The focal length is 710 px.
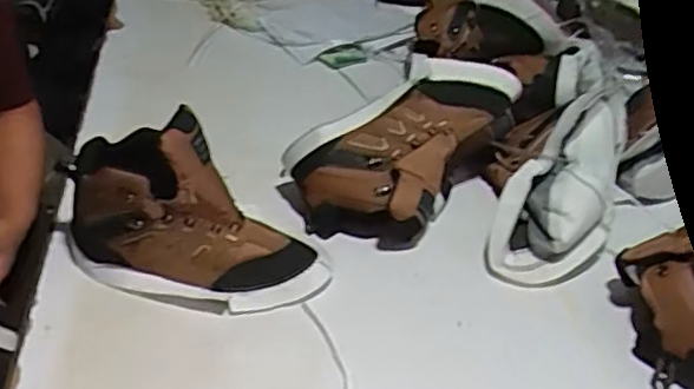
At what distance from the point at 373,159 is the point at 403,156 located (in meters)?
0.04

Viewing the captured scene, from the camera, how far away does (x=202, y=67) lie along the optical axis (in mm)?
1239

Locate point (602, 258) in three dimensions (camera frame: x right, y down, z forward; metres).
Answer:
(0.307, 0.077, 0.855)

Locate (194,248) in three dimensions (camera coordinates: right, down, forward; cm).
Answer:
(-16.3, 5.7, 75.6)

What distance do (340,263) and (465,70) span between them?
0.28 m

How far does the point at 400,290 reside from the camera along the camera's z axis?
2.613 ft

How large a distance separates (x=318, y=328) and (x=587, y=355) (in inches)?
11.26

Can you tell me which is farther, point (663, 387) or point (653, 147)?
point (653, 147)

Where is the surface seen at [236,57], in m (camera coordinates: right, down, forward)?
(-0.190, -0.237, 1.225)

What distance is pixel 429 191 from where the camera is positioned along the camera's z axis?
2.728ft

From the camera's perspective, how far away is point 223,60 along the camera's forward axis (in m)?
1.23

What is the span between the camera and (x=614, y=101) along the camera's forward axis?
0.94 metres

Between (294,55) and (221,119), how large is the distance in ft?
0.66

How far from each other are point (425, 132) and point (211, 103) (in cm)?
57.3

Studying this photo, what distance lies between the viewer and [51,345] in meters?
0.70

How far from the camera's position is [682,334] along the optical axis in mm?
706

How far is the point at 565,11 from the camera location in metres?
1.28

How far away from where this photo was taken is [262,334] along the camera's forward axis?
2.412ft

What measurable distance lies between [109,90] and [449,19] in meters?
0.62

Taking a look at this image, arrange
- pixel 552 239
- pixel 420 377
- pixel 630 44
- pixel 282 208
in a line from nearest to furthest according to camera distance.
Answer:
pixel 420 377
pixel 552 239
pixel 282 208
pixel 630 44

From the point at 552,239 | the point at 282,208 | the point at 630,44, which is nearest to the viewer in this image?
the point at 552,239

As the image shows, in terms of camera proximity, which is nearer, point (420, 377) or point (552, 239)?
point (420, 377)

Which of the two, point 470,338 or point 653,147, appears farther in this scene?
point 653,147
